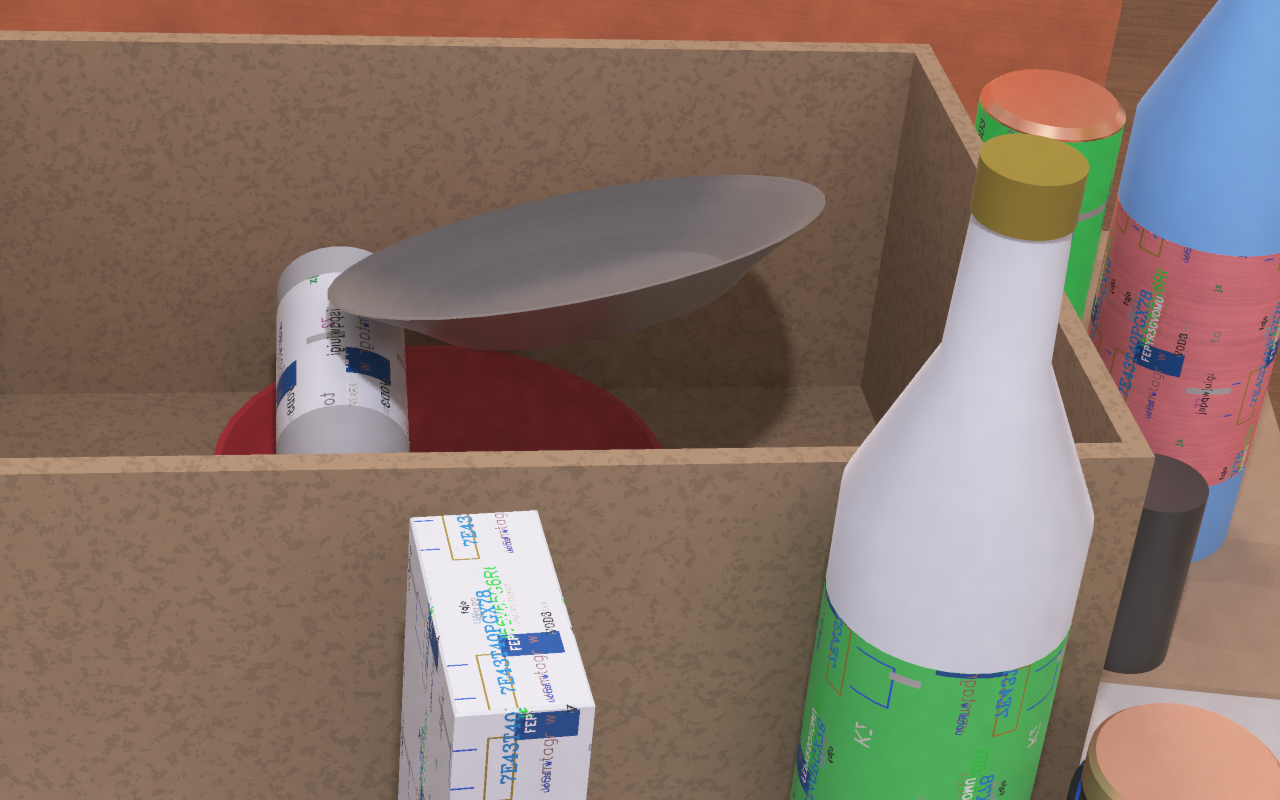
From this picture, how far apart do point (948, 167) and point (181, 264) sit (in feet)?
1.053

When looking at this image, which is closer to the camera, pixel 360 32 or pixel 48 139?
pixel 48 139

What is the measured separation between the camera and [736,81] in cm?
101.7

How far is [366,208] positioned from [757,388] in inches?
7.87

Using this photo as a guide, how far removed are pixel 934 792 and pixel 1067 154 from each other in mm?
203

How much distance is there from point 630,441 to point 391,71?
0.179 m

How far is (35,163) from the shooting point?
0.992 m

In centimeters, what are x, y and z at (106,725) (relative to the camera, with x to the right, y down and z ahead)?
(-17.1, 10.4, 78.4)

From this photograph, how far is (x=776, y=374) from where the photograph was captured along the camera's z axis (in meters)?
1.104

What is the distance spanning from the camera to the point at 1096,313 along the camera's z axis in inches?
39.25

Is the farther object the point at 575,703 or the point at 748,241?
the point at 748,241

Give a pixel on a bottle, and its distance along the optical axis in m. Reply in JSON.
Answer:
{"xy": [961, 526], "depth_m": 0.700}

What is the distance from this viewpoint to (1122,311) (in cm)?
97.6

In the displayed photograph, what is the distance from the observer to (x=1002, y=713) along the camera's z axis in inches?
28.94

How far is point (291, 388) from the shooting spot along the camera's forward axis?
92.3cm

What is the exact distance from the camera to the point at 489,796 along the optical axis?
0.658m

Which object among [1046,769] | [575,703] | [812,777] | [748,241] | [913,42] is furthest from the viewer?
[913,42]

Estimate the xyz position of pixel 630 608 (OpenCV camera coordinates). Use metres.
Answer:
(-0.003, 0.067, 0.789)
